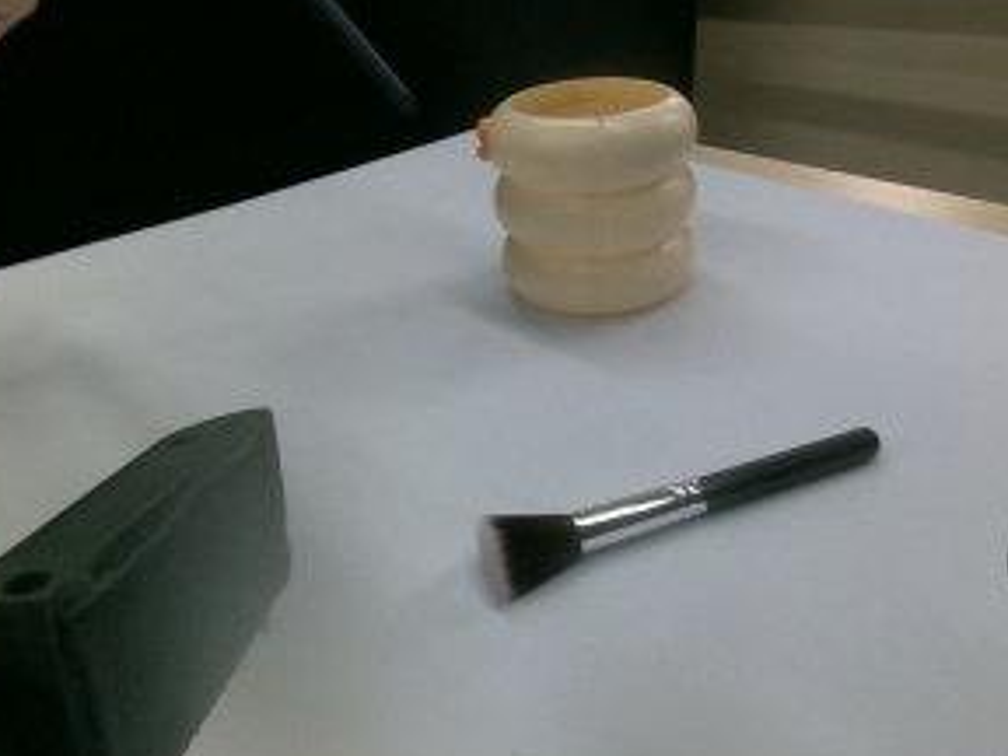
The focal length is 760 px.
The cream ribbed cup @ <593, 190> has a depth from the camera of 34.5 cm.
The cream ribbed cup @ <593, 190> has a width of 9.6 cm.
